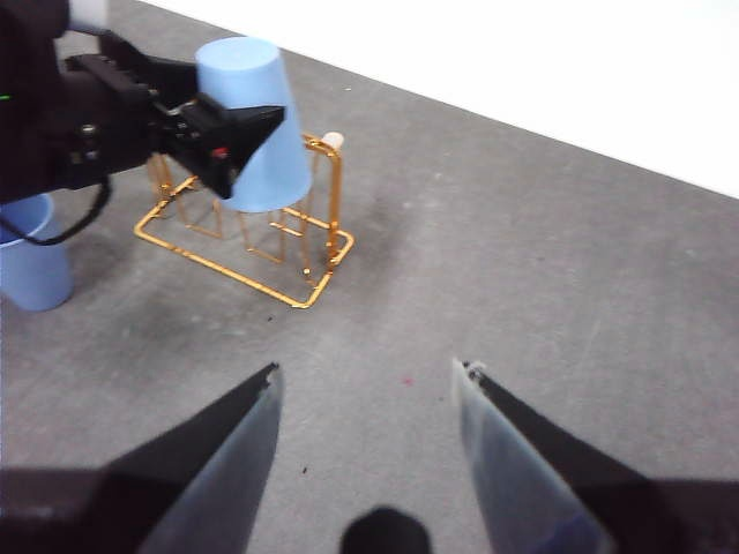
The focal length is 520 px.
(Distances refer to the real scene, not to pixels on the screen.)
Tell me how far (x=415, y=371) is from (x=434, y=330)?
0.057 meters

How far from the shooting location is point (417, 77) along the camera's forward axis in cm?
85.5

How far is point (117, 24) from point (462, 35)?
56.7 centimetres

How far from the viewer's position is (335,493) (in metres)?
0.440

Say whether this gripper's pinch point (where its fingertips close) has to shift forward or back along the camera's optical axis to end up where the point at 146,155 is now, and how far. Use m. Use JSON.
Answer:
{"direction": "forward", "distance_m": 0.198}

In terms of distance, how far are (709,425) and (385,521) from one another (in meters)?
0.351

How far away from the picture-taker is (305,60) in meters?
0.883

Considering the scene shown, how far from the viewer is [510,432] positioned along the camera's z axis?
0.325 ft

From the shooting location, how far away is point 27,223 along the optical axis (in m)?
0.493

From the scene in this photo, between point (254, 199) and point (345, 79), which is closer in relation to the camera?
point (254, 199)

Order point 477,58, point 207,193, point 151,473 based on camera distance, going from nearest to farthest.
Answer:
point 151,473 → point 207,193 → point 477,58

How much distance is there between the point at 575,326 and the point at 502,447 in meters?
0.529

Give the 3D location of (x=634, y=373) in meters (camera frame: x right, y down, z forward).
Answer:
(0.274, 0.105, 0.562)

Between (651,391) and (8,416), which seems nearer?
(8,416)

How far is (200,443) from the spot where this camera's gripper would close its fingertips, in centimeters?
5.6

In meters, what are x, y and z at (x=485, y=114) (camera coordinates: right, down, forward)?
(0.174, -0.263, 0.853)

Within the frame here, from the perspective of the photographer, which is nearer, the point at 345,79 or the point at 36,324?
the point at 36,324

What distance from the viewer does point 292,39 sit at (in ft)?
2.918

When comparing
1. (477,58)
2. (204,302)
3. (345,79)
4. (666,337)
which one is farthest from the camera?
(345,79)

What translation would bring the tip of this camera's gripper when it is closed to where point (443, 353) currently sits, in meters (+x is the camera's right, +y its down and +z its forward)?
(0.069, 0.057, 0.412)

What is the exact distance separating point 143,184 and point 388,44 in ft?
1.449

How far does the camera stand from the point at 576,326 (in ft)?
1.947

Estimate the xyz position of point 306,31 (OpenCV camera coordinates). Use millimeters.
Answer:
(-120, -406, 870)

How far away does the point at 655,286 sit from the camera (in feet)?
2.133

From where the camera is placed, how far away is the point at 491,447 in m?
0.109

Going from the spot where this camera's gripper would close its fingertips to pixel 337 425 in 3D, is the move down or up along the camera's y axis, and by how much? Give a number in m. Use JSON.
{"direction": "down", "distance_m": 0.112}

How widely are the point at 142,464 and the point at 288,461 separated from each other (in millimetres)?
397
